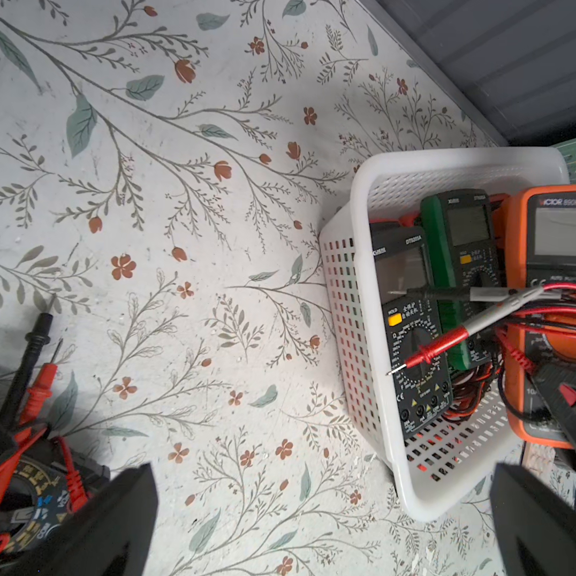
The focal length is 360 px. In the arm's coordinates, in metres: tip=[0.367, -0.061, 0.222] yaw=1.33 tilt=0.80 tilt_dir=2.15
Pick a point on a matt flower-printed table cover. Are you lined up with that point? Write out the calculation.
Matt flower-printed table cover: pixel (99, 135)
Going straight down, the gripper lands at: (156, 375)
Gap right in the image ≈ -0.042 m
Gap up in the image ≈ 0.155 m
Image right, in the arm's axes = (cos(yaw), sin(yaw)) = (cos(1.33), sin(1.33)) = (0.238, 0.971)
Image up, in the arm's axes = (-sin(yaw), cos(yaw)) = (-0.971, 0.238)
Move = gap right × image right + gap up × image up = -0.042 × (0.238, 0.971) + 0.155 × (-0.971, 0.238) = (-0.161, -0.004) m
Target = tip + move = (0.367, -0.061) + (-0.161, -0.004) = (0.206, -0.065) m
Distance to move = √((-0.161)² + (-0.004)²) = 0.161 m
Lined up (within 0.02 m)? 0.161 ≥ 0.02, so no
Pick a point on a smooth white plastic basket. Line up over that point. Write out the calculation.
Smooth white plastic basket: pixel (438, 462)
Going straight down, the gripper lands at: (156, 375)
Gap right in the image ≈ 0.206 m
Gap up in the image ≈ -0.075 m
Image right, in the arm's axes = (cos(yaw), sin(yaw)) = (cos(1.33), sin(1.33)) = (0.238, 0.971)
Image up, in the arm's axes = (-sin(yaw), cos(yaw)) = (-0.971, 0.238)
Move = gap right × image right + gap up × image up = 0.206 × (0.238, 0.971) + (-0.075) × (-0.971, 0.238) = (0.122, 0.182) m
Target = tip + move = (0.367, -0.061) + (0.122, 0.182) = (0.489, 0.121) m
Distance to move = √(0.122² + 0.182²) = 0.219 m
Lined up before the move (within 0.02 m)? 0.219 ≥ 0.02, so no
